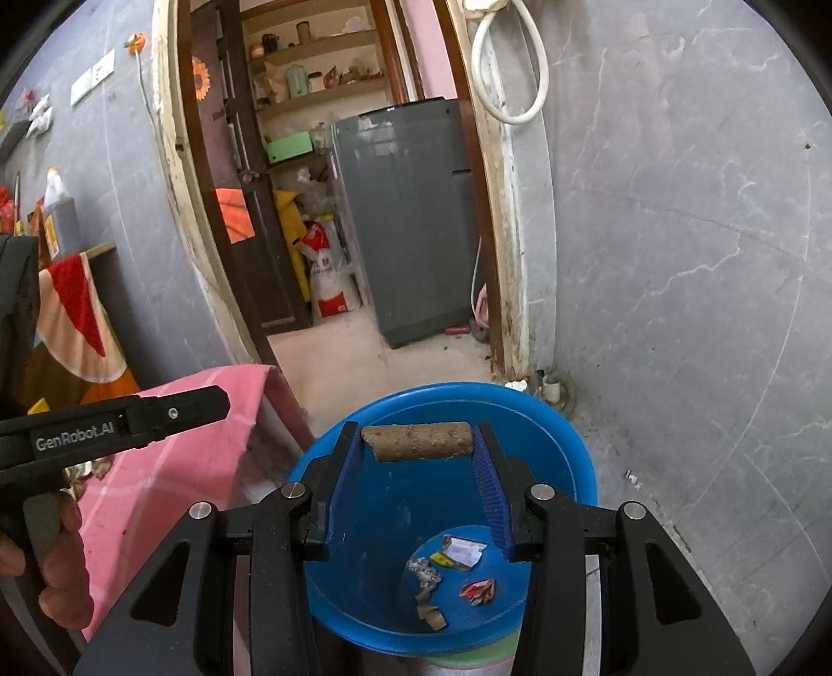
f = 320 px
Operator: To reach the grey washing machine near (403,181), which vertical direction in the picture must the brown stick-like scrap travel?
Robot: up
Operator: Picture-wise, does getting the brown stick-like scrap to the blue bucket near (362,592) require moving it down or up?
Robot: down
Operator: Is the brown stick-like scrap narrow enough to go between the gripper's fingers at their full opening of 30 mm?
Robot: Yes.
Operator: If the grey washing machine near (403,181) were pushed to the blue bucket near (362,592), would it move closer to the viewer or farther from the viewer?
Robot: closer
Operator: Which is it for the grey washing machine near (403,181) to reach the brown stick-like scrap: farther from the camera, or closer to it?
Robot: closer
